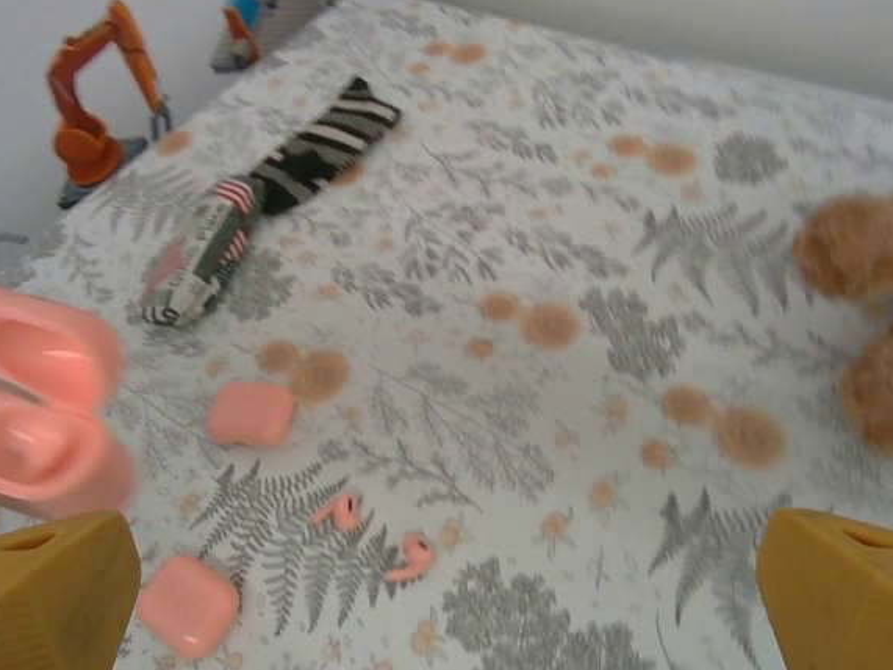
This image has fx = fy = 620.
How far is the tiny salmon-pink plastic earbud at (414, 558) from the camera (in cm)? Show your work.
True span ≈ 2.6 cm
Edge pixels: (404, 580), (425, 538)
Apparent span = √((425 - 404)² + (580 - 538)²) = 47 px
Depth = focal length × true span / apparent span = 620 × 2.6 / 47 = 34.3 cm
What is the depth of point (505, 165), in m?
0.55
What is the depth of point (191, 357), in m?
0.49
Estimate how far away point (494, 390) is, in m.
0.42
